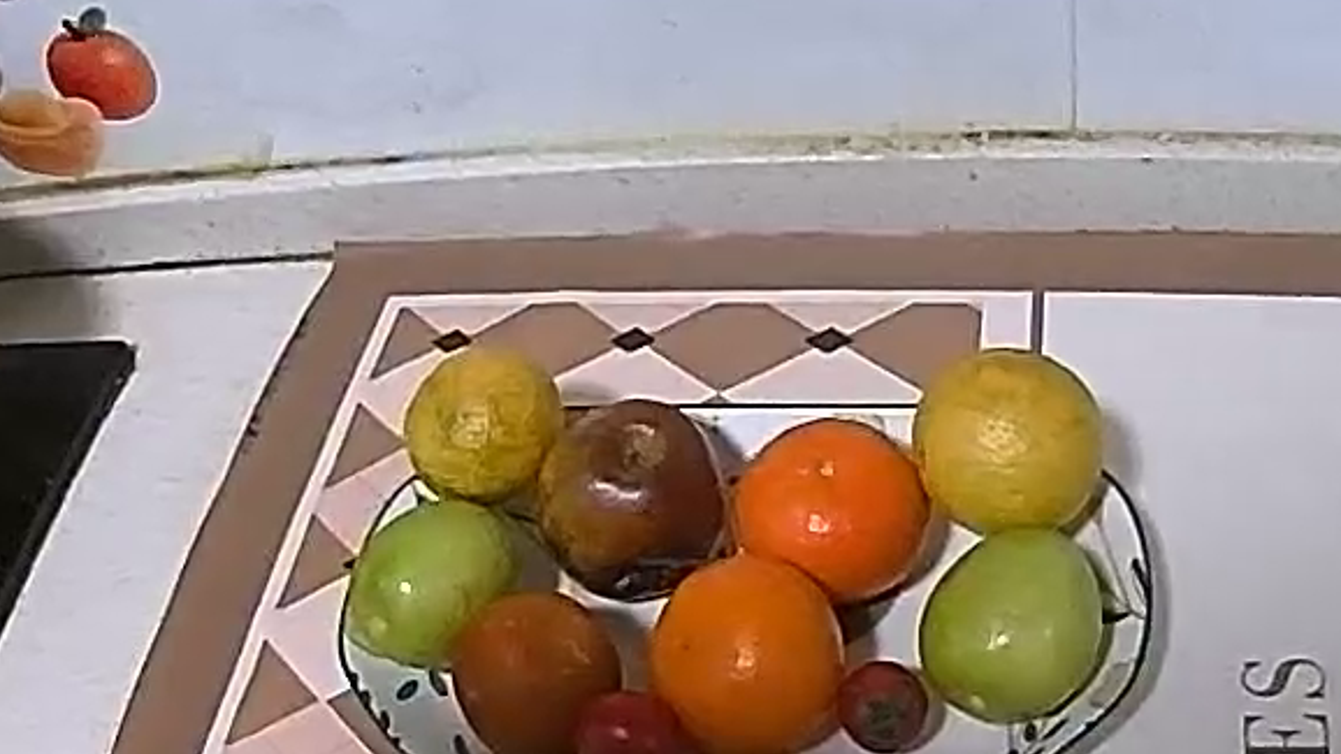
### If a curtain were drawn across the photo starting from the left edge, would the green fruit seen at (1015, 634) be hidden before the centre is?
no

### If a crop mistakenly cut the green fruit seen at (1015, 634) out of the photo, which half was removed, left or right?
right

